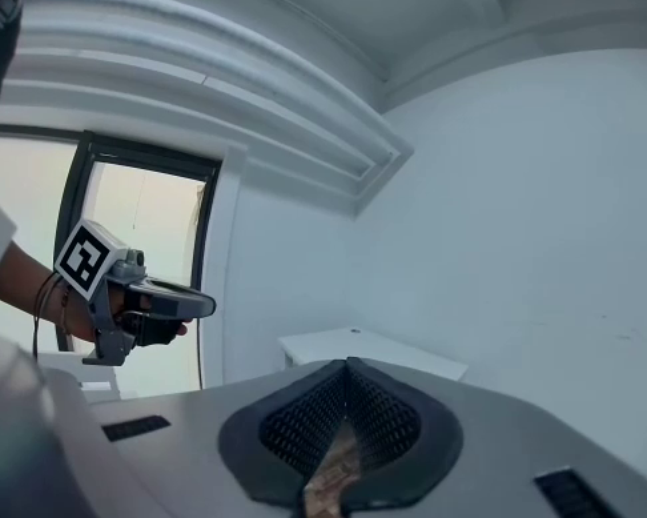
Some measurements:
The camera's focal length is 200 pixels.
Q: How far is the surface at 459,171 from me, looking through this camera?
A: I'd say 937 millimeters.
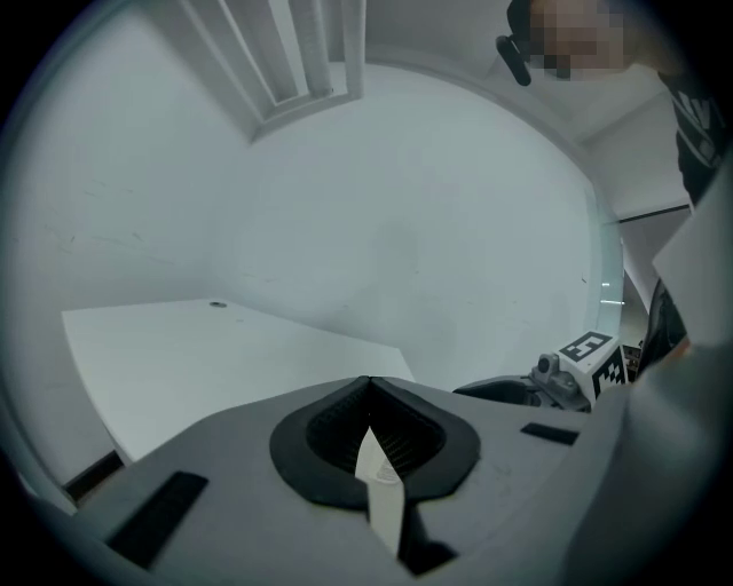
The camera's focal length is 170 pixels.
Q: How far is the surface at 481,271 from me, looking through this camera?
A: I'd say 716 millimeters.
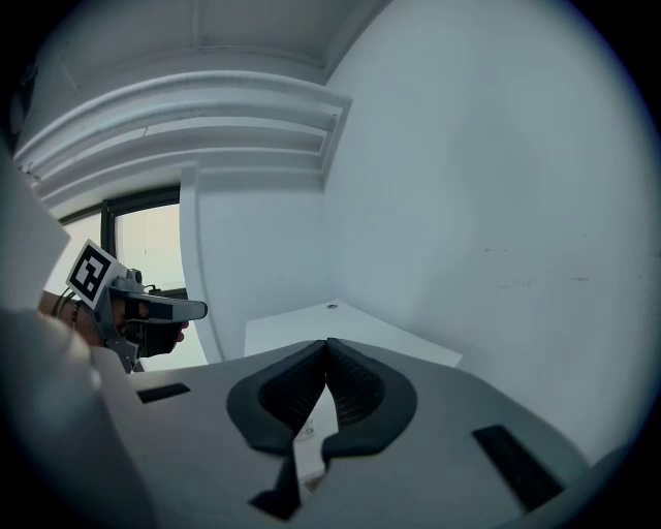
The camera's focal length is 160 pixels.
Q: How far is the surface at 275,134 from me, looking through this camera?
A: I'd say 964 millimeters.
